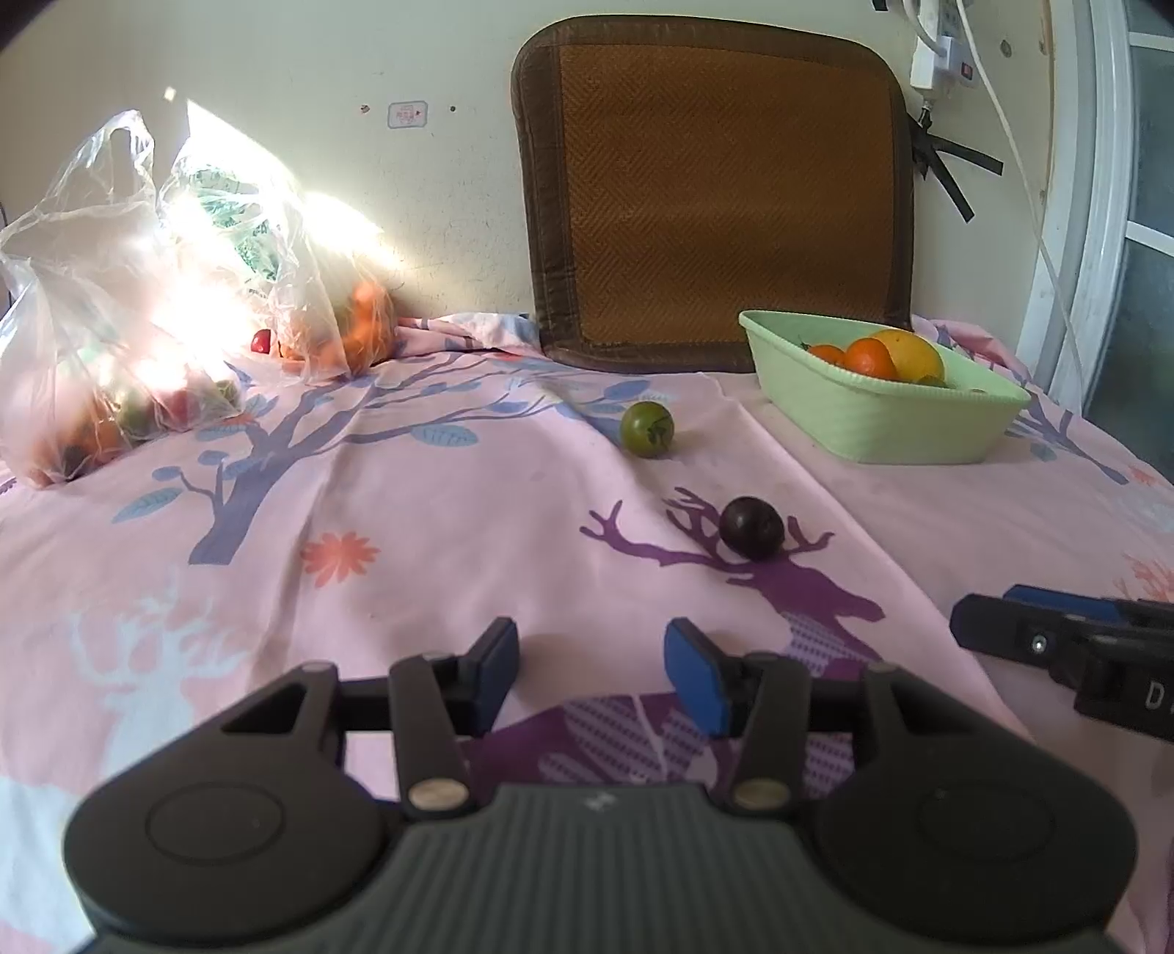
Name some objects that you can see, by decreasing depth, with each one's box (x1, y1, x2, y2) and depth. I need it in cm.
1. clear plastic bag: [160, 112, 396, 383]; 33.5 cm
2. yellow fruit: [871, 329, 946, 383]; 30.1 cm
3. orange fruit: [843, 338, 899, 381]; 27.7 cm
4. light green plastic basket: [740, 311, 1029, 465]; 26.5 cm
5. green round fruit: [620, 401, 675, 458]; 26.2 cm
6. dark purple round fruit: [719, 496, 784, 561]; 19.9 cm

